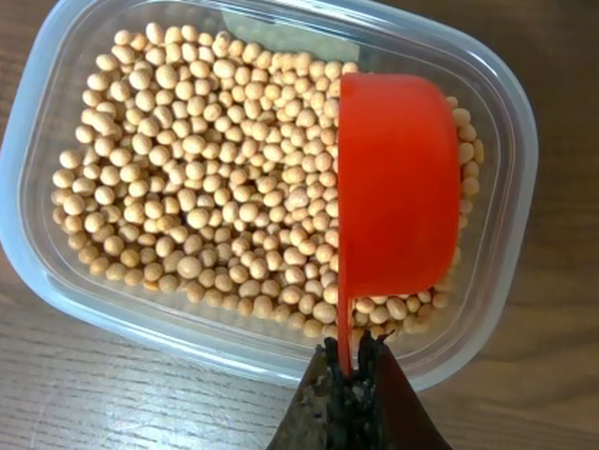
How far does the surface at (484, 340) lie from the point of view of this shot? Report lengths in cm.
Answer:
13.5 cm
Work out how far the surface at (13, 252) is from the camera's viewpoint. Report lengths in cm.
Answer:
14.7 cm
Distance of the surface at (261, 77) relative to the surface at (167, 316)? Report lengths in cm.
Answer:
8.7 cm
How much distance separates the camera from the surface at (534, 25)? Report lengths in cm.
Answer:
20.4 cm
Which is closer to the camera if you compare the surface at (261, 77) and the surface at (526, 13)?
Answer:
The surface at (261, 77)
